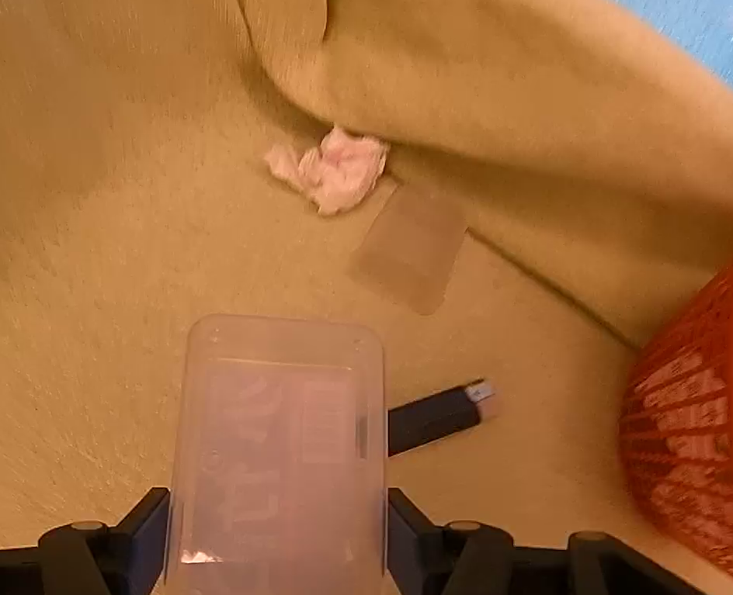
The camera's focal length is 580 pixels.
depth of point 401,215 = 362 millimeters
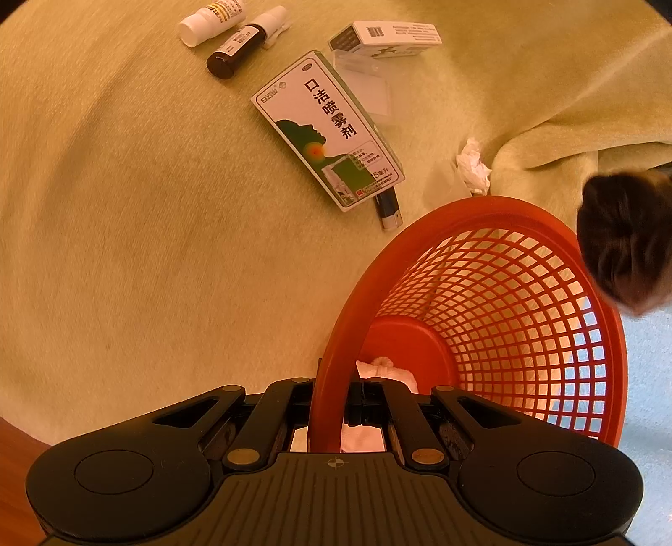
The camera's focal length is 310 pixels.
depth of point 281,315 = 241 millimeters
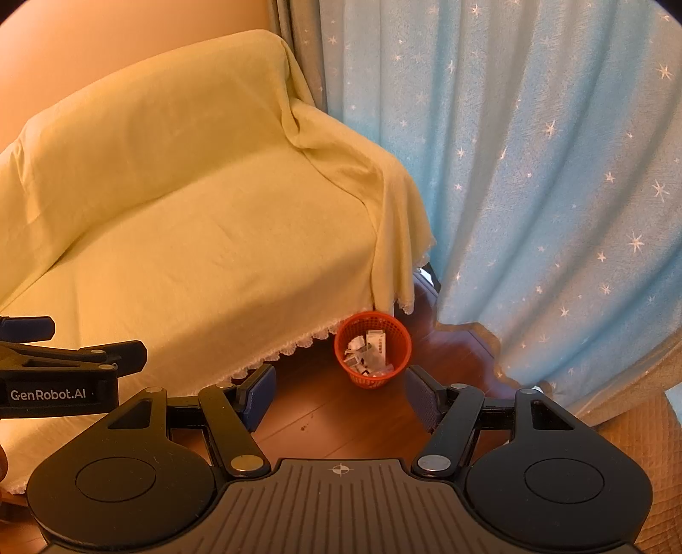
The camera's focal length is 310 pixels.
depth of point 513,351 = 903 millimeters
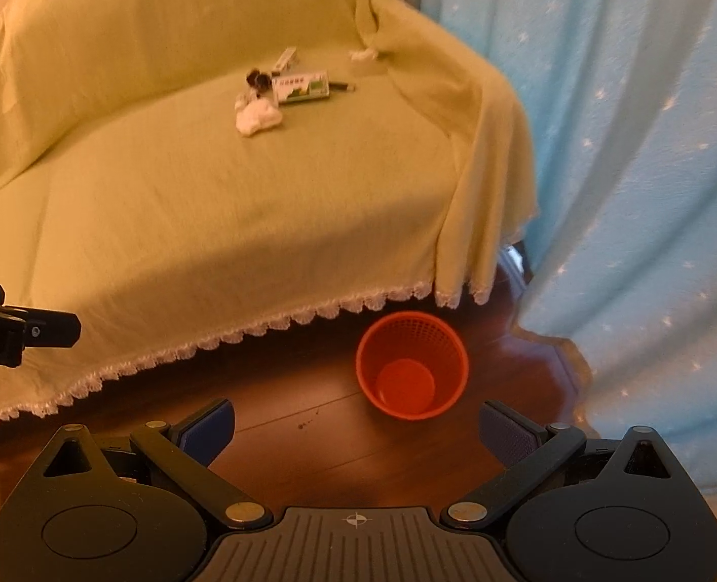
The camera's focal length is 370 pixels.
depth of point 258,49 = 760 millimeters
